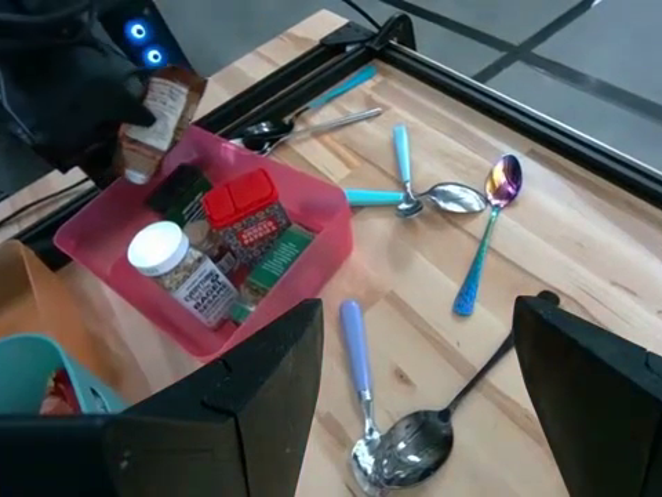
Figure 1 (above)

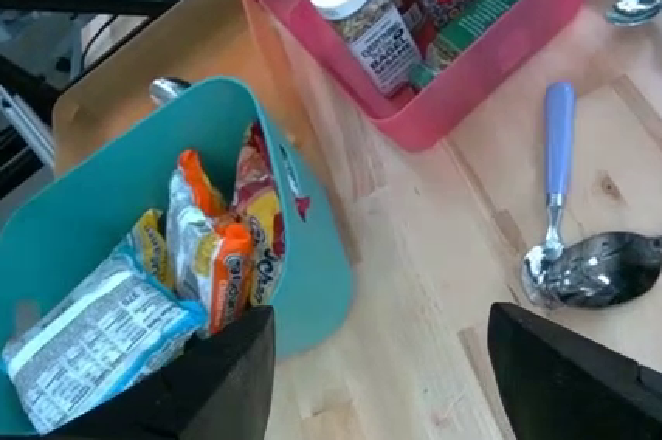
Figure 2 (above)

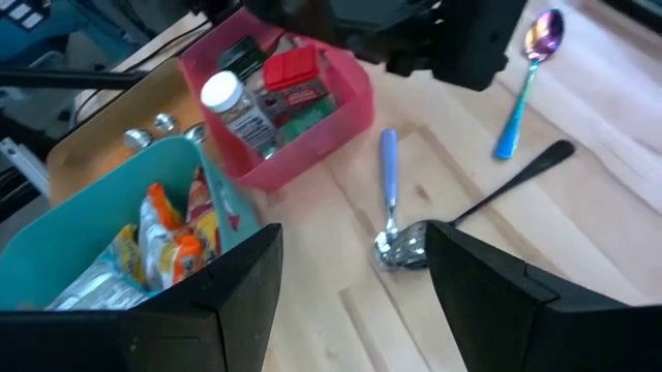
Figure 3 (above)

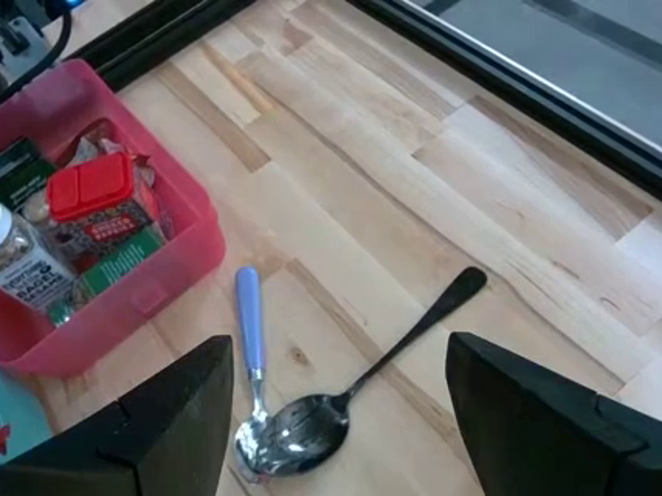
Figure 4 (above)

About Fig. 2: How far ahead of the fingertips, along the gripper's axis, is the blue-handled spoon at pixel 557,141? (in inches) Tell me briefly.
I'd say 9.7 inches.
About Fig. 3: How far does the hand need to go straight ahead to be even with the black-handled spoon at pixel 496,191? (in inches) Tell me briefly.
Close to 8.3 inches.
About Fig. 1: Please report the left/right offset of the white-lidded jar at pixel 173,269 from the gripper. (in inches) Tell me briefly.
Around 6.9 inches left.
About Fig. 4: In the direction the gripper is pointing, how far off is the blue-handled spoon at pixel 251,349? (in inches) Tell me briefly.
9.2 inches forward.
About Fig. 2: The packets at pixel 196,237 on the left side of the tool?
yes
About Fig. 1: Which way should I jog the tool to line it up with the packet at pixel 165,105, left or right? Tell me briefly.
My answer: left.
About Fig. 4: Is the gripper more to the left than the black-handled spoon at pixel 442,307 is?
yes
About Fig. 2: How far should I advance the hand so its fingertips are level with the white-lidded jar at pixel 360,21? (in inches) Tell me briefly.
10.8 inches more.
